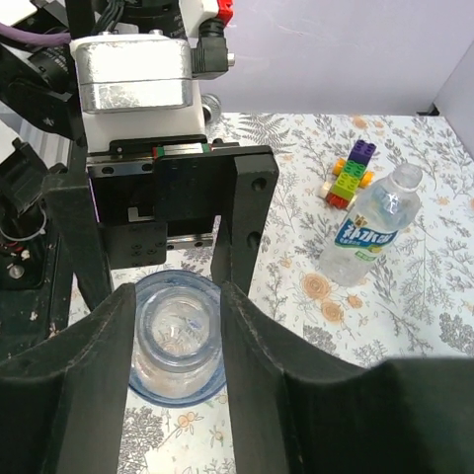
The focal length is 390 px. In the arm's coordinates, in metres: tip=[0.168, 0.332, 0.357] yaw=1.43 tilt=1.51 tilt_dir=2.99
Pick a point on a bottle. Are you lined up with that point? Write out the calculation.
Bottle: pixel (386, 206)
Going straight down, the gripper lands at: (175, 317)
Error right in the image ≈ 0.236 m
Error up in the image ≈ 0.206 m
Image right, in the arm's axes = (cos(yaw), sin(yaw)) = (cos(1.43), sin(1.43)) = (0.140, 0.990)
Image up, in the arm's axes = (-sin(yaw), cos(yaw)) = (-0.990, 0.140)
Move = error right × image right + error up × image up = 0.236 × (0.140, 0.990) + 0.206 × (-0.990, 0.140) = (-0.171, 0.262) m
Goal = tip + move = (0.168, 0.332) + (-0.171, 0.262) = (-0.003, 0.594) m
Length of the move = √((-0.171)² + 0.262²) = 0.313 m
Lined up (within 0.02 m)? 0.313 ≥ 0.02, so no
